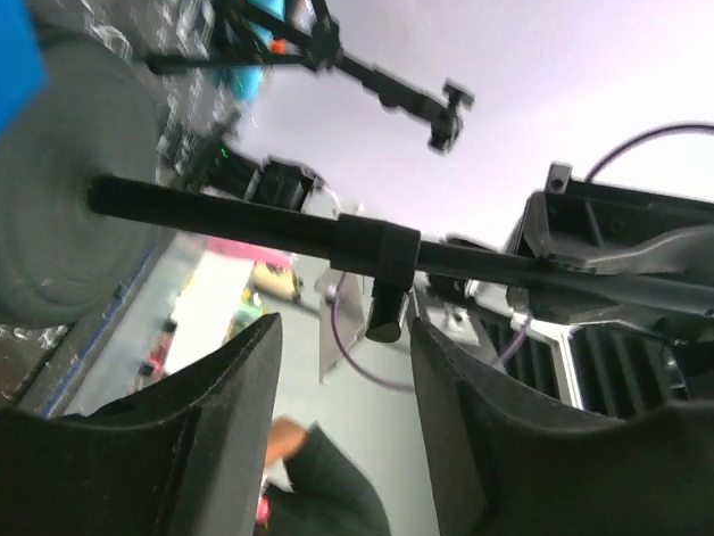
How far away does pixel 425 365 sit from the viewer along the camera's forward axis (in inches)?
4.55

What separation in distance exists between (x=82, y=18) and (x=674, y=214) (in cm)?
26.8

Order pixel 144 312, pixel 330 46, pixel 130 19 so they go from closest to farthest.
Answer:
pixel 130 19, pixel 330 46, pixel 144 312

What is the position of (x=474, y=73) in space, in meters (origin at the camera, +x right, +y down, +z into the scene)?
(0.198, -0.326, 0.748)

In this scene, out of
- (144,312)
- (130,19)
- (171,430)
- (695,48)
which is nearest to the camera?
(171,430)

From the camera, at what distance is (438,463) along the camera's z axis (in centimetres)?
10.0

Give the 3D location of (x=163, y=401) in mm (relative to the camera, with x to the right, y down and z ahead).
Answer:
(-33, 23, 74)

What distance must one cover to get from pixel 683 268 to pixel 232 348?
0.613 feet

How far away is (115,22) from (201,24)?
0.134 meters

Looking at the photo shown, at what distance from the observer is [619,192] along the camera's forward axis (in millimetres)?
218

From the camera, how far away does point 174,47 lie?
292mm

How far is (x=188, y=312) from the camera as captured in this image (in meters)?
1.089

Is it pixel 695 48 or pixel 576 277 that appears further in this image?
pixel 695 48

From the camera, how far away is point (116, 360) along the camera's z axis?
21.59 inches

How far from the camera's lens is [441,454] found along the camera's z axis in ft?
0.319

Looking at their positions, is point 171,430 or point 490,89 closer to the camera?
point 171,430

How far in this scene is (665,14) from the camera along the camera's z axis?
2.142ft

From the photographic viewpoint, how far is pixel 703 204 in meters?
0.213

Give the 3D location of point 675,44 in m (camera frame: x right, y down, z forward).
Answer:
(0.483, -0.337, 0.677)

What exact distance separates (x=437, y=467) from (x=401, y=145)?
81.8 cm

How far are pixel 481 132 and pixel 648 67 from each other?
26.7 centimetres

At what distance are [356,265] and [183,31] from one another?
0.811ft

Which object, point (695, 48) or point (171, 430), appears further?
point (695, 48)
